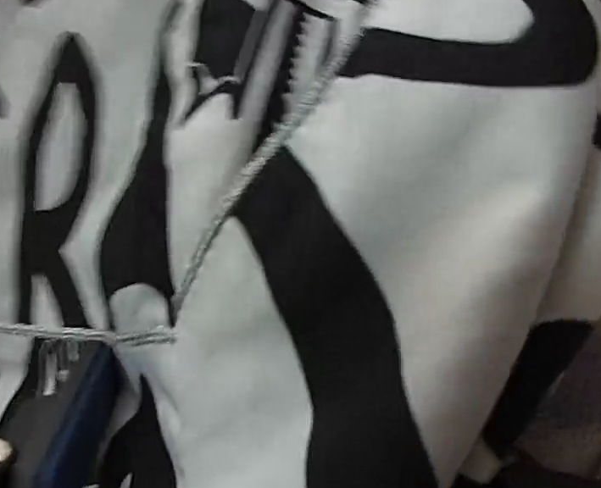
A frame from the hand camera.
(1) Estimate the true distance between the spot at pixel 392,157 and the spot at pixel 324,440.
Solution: I'd say 4.1 centimeters.
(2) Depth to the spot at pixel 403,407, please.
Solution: 6.5 centimeters.
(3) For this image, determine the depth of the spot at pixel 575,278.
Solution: Roughly 7.2 centimeters.
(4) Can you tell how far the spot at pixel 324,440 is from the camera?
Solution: The depth is 6.7 centimeters.
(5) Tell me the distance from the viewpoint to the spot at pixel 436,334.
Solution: Looks like 6.6 centimeters.
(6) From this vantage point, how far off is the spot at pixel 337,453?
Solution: I'd estimate 6.6 centimeters.
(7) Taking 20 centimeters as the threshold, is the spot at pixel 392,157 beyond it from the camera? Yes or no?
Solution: No
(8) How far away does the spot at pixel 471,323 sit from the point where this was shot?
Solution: 6.5 centimeters or so.
